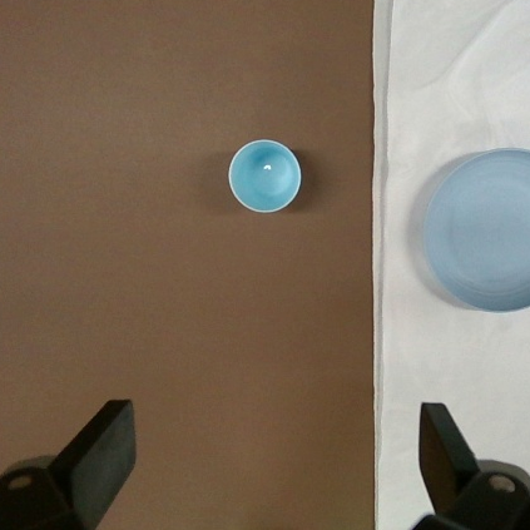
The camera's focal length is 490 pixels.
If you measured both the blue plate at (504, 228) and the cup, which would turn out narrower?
The cup.

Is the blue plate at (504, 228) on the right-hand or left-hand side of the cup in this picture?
Right.

